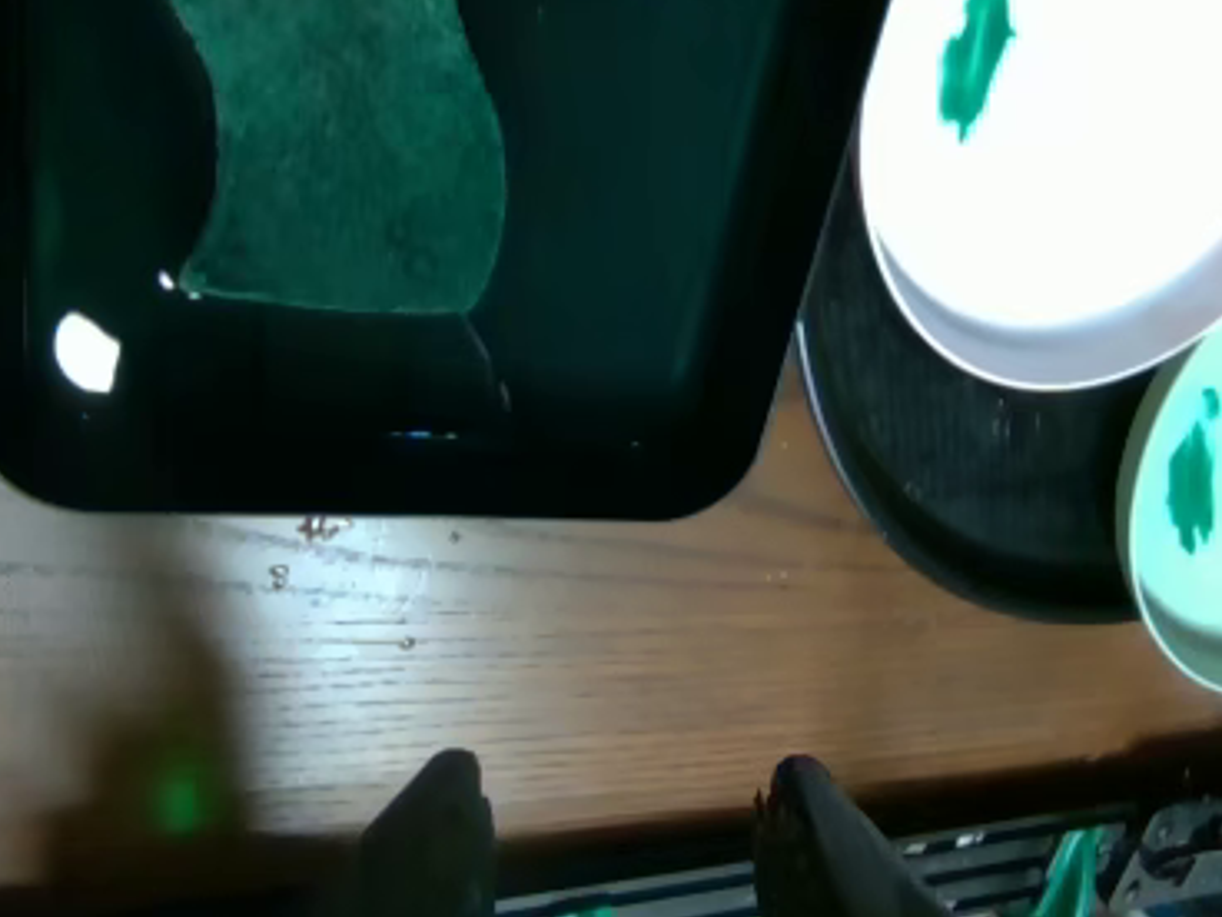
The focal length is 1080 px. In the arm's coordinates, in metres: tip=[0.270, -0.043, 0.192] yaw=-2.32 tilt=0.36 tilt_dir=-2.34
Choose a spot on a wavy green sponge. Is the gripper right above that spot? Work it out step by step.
Wavy green sponge: at (337, 98)
Where the gripper would land: (354, 248)
Gap right in the image ≈ 0.000 m
Gap up in the image ≈ 0.032 m
Image right, in the arm's axes = (cos(yaw), sin(yaw)) = (cos(-2.32), sin(-2.32)) = (-0.681, -0.732)
Image up, in the arm's axes = (-sin(yaw), cos(yaw)) = (0.732, -0.681)
Move = gap right × image right + gap up × image up = 0.000 × (-0.681, -0.732) + 0.032 × (0.732, -0.681) = (0.023, -0.022) m
Target = tip + move = (0.270, -0.043) + (0.023, -0.022) = (0.293, -0.065) m
Length of the move = √(0.023² + (-0.022)²) = 0.032 m
Lined up (within 0.02 m)? 0.032 ≥ 0.02, so no
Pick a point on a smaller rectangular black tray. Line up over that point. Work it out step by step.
Smaller rectangular black tray: at (54, 161)
Where the gripper would land: (354, 248)
Gap right in the image ≈ -0.060 m
Gap up in the image ≈ 0.017 m
Image right, in the arm's axes = (cos(yaw), sin(yaw)) = (cos(-2.32), sin(-2.32)) = (-0.681, -0.732)
Image up, in the arm's axes = (-sin(yaw), cos(yaw)) = (0.732, -0.681)
Move = gap right × image right + gap up × image up = -0.060 × (-0.681, -0.732) + 0.017 × (0.732, -0.681) = (0.053, 0.032) m
Target = tip + move = (0.270, -0.043) + (0.053, 0.032) = (0.323, -0.011) m
Length of the move = √(0.053² + 0.032²) = 0.062 m
Lined up before moving (within 0.02 m)? 0.062 ≥ 0.02, so no
